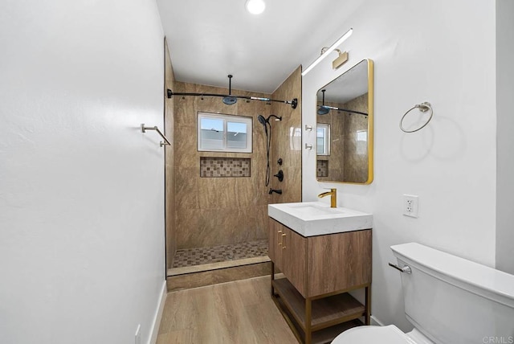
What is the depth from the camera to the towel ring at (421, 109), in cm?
107.6
